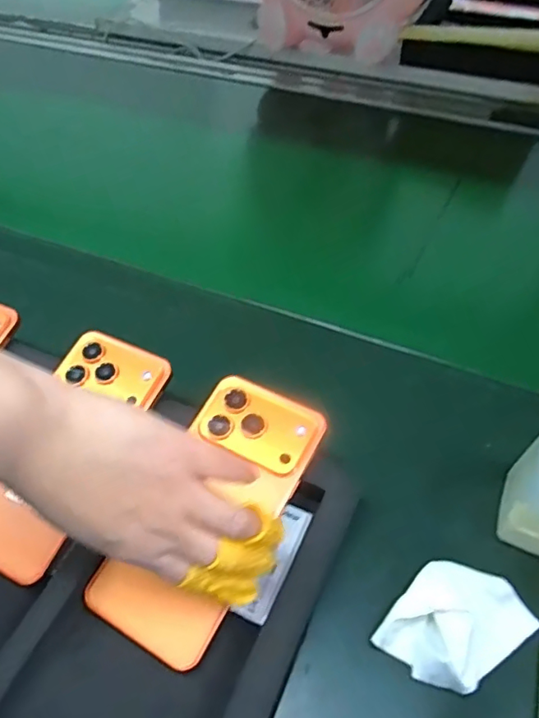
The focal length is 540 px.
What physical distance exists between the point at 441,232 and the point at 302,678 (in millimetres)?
1255

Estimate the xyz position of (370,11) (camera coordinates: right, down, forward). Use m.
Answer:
(0.118, -0.421, 0.703)

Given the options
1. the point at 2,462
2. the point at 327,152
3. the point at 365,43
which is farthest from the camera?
the point at 327,152

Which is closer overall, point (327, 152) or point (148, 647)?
point (148, 647)

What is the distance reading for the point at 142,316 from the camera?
0.48m

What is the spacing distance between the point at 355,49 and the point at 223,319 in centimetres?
49.1

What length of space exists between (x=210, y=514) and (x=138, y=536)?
33 millimetres

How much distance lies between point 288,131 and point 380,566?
751mm

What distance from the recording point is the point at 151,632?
27.3 cm

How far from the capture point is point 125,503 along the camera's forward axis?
22.2 cm

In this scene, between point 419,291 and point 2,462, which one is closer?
point 2,462

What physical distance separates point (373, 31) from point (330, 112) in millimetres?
110

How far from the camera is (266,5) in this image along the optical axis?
2.664 feet

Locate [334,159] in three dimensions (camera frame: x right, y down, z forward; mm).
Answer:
(103, -325, 927)

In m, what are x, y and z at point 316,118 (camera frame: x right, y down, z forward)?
(0.065, -0.349, 0.827)

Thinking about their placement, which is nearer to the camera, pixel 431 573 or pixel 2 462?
pixel 2 462

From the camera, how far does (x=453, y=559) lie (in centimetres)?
31.2

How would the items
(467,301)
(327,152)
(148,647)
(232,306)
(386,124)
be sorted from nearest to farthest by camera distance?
(148,647), (232,306), (386,124), (327,152), (467,301)

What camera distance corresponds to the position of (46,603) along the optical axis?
0.27 m

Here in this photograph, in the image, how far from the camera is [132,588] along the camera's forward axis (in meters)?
0.28

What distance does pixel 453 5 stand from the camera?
859 mm

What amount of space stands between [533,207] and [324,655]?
1223mm

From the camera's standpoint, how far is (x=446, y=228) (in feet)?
4.48
